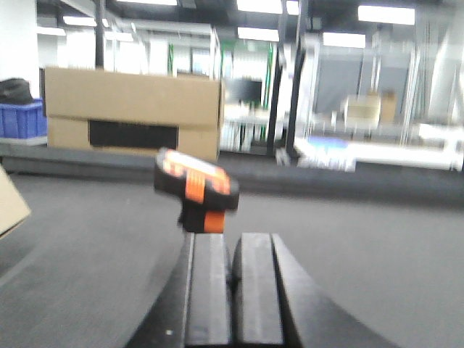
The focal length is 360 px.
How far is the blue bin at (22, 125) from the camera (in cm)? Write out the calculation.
True size ≈ 16.9 cm
Opposite edges: (20, 105), (24, 138)
Apparent size = √((24 - 20)² + (138 - 105)²) = 33 px
Distance = focal length × true size / apparent size = 360 × 16.9 / 33 = 184.4 cm
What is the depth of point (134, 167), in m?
1.005
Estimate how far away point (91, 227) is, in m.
0.672
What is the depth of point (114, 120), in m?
1.018
